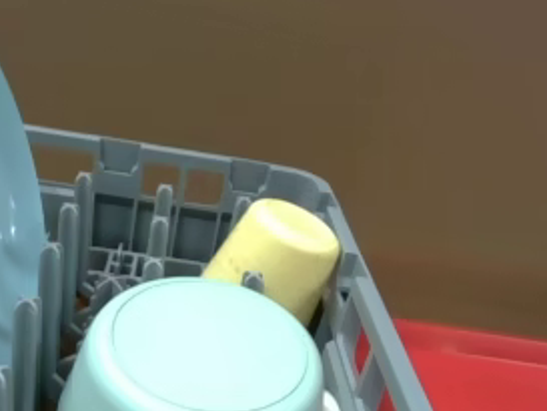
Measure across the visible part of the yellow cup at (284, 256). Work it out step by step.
True size ≈ 5.9 cm
Opposite edges: (231, 232), (329, 277)
Size in pixels = √((329 − 231)² + (277 − 232)²) = 108 px
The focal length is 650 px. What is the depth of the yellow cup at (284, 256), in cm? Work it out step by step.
Distance = focal length × true size ÷ size in pixels = 650 × 5.9 ÷ 108 = 35.5 cm
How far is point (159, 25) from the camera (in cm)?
53.9
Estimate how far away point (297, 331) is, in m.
0.284
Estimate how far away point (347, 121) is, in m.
0.581
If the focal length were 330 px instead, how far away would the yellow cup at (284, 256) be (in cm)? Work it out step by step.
Distance = focal length × true size ÷ size in pixels = 330 × 5.9 ÷ 108 = 18.0 cm
